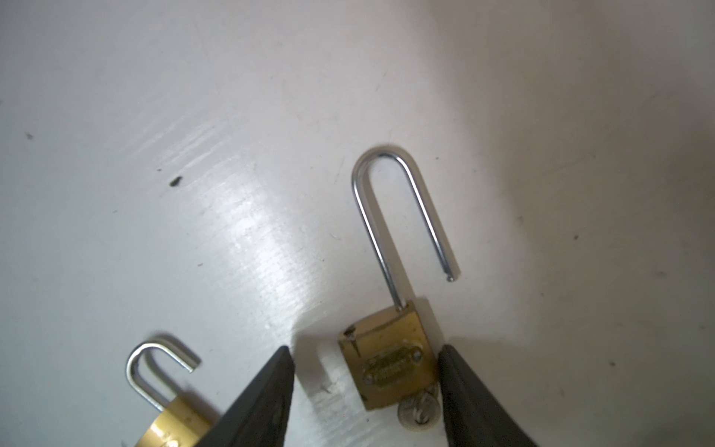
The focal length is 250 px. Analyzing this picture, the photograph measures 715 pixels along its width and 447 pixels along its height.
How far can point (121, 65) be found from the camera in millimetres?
96

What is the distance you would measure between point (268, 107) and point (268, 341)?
3.38 inches

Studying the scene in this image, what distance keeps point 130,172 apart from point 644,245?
197mm

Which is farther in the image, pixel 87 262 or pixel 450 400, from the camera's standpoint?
pixel 87 262

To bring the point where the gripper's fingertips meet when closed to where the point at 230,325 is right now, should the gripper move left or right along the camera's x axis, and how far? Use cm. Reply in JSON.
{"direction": "left", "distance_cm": 5.4}

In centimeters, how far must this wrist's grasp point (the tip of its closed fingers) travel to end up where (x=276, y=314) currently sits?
3.8

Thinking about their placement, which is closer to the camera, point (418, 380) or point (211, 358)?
point (418, 380)

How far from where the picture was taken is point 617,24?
87 mm

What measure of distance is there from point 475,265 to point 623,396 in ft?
0.242

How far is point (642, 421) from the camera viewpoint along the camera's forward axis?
0.314 ft

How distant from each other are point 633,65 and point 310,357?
156mm

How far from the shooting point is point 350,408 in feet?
0.330

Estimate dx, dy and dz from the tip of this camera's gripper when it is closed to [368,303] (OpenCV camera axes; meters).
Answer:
(0.002, -0.019, 0.003)

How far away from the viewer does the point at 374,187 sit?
0.095 meters

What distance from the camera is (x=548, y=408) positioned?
3.81 inches

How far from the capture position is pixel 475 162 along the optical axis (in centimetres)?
9.2

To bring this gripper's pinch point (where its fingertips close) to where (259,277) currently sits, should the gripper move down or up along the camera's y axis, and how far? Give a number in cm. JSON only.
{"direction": "up", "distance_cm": 2.8}

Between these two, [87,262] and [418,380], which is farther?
[87,262]

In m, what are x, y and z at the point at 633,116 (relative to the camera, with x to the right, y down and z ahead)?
(0.095, -0.034, 0.089)

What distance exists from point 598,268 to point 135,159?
18.1 cm

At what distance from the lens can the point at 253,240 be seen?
3.86 inches

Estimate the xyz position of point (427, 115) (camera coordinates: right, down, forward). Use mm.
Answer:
(22, -35, 92)

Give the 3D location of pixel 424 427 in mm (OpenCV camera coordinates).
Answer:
(18, 63, 80)

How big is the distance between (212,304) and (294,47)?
98mm

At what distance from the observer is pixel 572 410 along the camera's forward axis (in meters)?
0.097
